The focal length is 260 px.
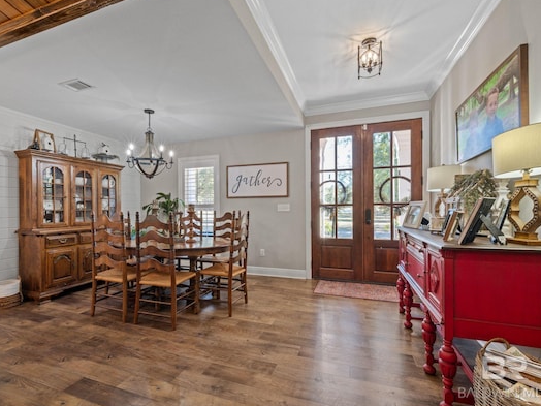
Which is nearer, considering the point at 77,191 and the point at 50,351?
the point at 50,351

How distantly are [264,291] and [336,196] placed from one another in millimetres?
1802

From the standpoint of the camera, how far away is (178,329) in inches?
98.0

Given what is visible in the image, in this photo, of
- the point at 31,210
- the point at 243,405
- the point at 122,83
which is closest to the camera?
the point at 243,405

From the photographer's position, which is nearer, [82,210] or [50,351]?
[50,351]

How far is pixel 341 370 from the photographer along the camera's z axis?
6.26 feet

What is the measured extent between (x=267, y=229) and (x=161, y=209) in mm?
2012

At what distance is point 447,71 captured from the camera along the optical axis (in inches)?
123

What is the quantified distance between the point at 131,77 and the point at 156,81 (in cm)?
23

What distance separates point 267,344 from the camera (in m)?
2.23

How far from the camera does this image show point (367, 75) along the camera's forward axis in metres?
3.28

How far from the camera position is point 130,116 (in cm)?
360

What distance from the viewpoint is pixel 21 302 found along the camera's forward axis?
10.1 feet

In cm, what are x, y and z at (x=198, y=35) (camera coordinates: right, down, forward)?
(-55, -125, 194)

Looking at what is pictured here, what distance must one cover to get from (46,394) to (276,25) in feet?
10.6

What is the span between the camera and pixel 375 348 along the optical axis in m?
2.21

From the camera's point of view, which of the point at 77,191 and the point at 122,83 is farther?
the point at 77,191

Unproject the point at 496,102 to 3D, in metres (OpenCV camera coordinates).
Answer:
(1.67, -0.75, 2.07)

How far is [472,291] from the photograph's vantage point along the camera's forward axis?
141cm

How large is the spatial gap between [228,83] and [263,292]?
2.64 meters

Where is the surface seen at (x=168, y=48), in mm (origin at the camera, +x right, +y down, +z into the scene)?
(-832, -1254, 2082)

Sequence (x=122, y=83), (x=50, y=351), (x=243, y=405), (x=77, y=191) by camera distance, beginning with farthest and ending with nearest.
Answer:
1. (x=77, y=191)
2. (x=122, y=83)
3. (x=50, y=351)
4. (x=243, y=405)

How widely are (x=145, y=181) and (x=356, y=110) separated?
4263 millimetres
